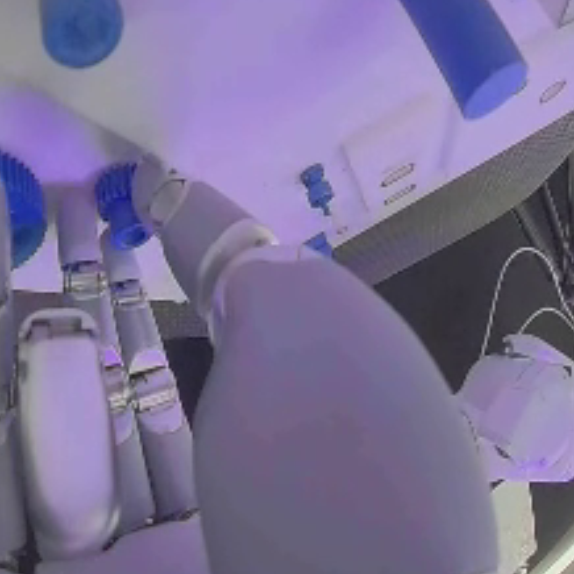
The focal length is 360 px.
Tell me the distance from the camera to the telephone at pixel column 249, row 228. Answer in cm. I can't spot any telephone.
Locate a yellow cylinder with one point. I can't tell, because I don't see any yellow cylinder.
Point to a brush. I don't see any brush in this image.
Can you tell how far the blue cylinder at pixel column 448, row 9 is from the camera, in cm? Estimated at 6 centimeters.
